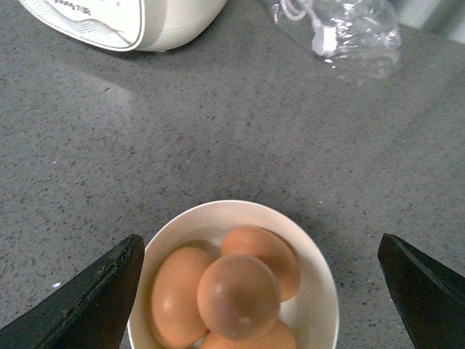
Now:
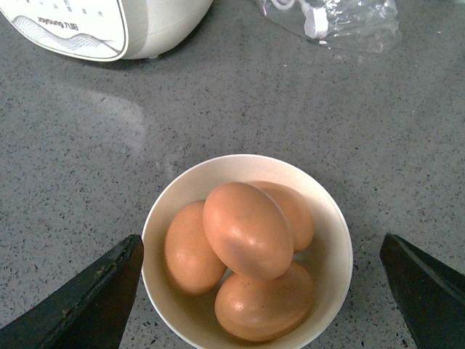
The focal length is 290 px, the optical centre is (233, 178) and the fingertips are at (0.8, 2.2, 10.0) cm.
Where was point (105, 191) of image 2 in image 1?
[107, 188]
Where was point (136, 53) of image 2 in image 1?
[147, 46]
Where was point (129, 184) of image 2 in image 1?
[132, 183]
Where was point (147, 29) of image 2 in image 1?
[163, 26]
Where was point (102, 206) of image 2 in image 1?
[103, 203]
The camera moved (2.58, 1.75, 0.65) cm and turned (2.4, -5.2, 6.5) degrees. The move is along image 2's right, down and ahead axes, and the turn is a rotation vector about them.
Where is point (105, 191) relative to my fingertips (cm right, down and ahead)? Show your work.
Same point in image 1: (107, 188)
Lens distortion: small
With the camera's turn undone = (107, 188) rotated by (-2.4, 5.2, -6.5) degrees = (139, 212)
Shift in x = 139 - 105 = 34 px
Pixels from centre = 139 - 233 = -94 px
Depth = (focal length * move right - pixels from centre * move ahead) / shift = (290 * 2.58 - (-94) * 0.65) / 34 = (748.2 - (-61.1)) / 34 = 809.3 / 34 = 23.8 cm
Right of the camera = (x - centre x) * depth / focal length = (105 - 233) * 23.8 / 290 = -10.5 cm
Down from the camera = (y - centre y) * depth / focal length = (191 - 178) * 23.8 / 290 = 1.1 cm
Offset = (right, down, depth) - fingertips = (-10.5, 1.1, 23.8) - (0.8, 2.2, 10.0) = (-11.3, -1.1, 13.8) cm
Between the fingers? no
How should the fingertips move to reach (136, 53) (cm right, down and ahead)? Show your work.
Same point in image 1: (147, 46)
Lens distortion: small
With the camera's turn undone = (147, 46) rotated by (-2.4, 5.2, -6.5) degrees = (163, 72)
Shift in x = 163 - 136 = 27 px
Pixels from centre = 163 - 233 = -70 px
Depth = (focal length * move right - pixels from centre * move ahead) / shift = (290 * 2.58 - (-70) * 0.65) / 27 = (748.2 - (-45.5)) / 27 = 793.7 / 27 = 29.4 cm
Right of the camera = (x - centre x) * depth / focal length = (136 - 233) * 29.4 / 290 = -9.8 cm
Down from the camera = (y - centre y) * depth / focal length = (53 - 178) * 29.4 / 290 = -12.7 cm
Offset = (right, down, depth) - fingertips = (-9.8, -12.7, 29.4) - (0.8, 2.2, 10.0) = (-10.6, -14.9, 19.4) cm
Between the fingers? no
